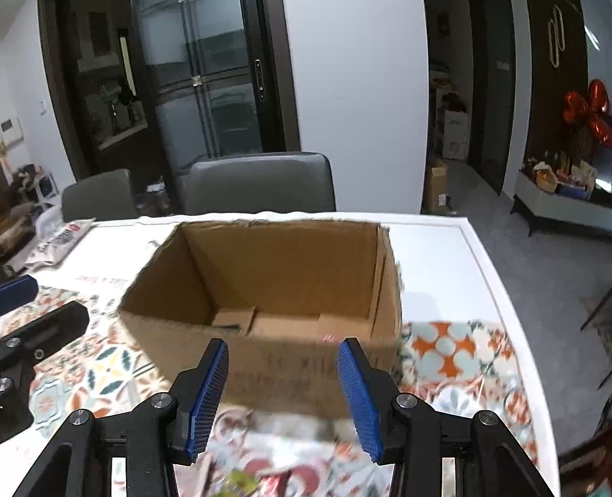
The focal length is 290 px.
Operator: Is the camera more than 100 centimeters away from the point at (137, 247)? Yes or no?
Robot: No
Operator: What's the camera's distance to the point at (76, 175)? (Unit: cm) Answer in a sentence.
Robot: The point at (76, 175) sits 148 centimeters from the camera.
Operator: What's the depth to the point at (292, 443)? (Unit: cm) Answer in a sentence.
Robot: The depth of the point at (292, 443) is 25 centimeters.
Operator: Tell me the distance from the viewpoint to the point at (145, 148). (Unit: cm) Answer in a sentence.
Robot: Looking through the camera, the point at (145, 148) is about 219 centimeters away.
Operator: Which of the point at (331, 19) and the point at (428, 167) is the camera farther from? Answer in a sentence.
Robot: Given the point at (331, 19) and the point at (428, 167), the farther one from the lens is the point at (428, 167).
Operator: Is the point at (252, 92) less than 300 centimeters out from the lens? Yes or no?
Robot: Yes
Operator: How far apart are the point at (137, 247) and the point at (428, 167) in real space, point to point? (Unit: cm) Answer in a sentence.
Robot: The distance of the point at (137, 247) from the point at (428, 167) is about 129 centimeters.
